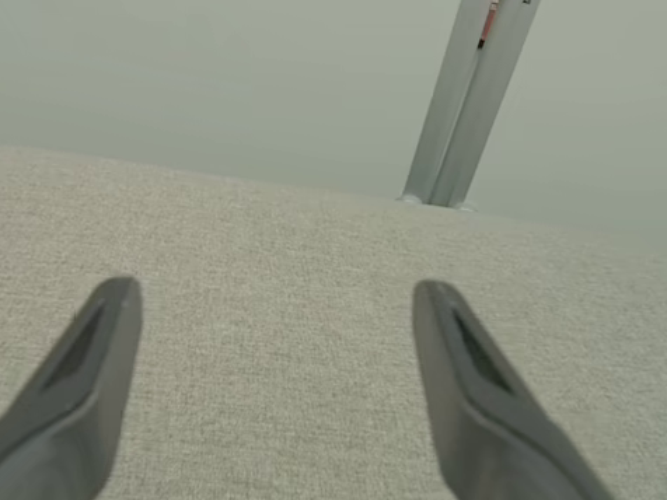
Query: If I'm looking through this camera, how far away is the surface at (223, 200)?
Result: I'd estimate 16.4 inches.
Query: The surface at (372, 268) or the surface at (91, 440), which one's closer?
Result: The surface at (91, 440) is in front.
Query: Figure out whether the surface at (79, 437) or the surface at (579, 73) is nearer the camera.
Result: Closer: the surface at (79, 437)
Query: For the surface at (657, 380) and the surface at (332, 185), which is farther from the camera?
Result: It would be the surface at (332, 185).
